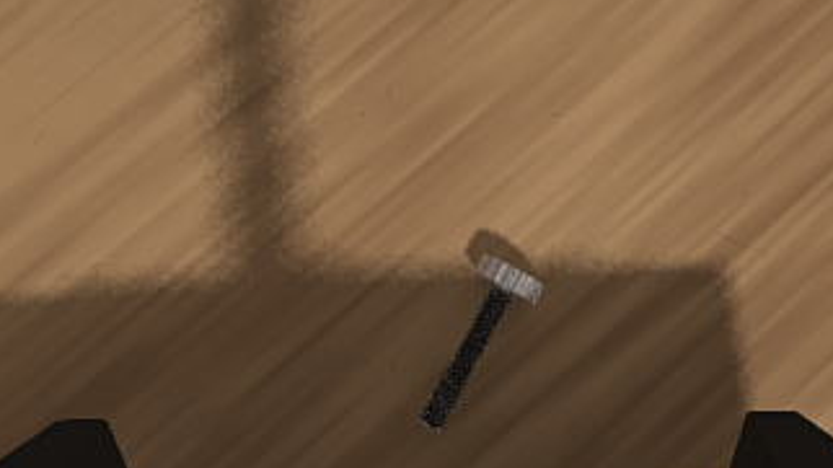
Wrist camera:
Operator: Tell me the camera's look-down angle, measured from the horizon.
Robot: Approx. 86 deg
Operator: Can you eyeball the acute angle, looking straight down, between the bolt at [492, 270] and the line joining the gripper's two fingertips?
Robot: Approx. 60 deg
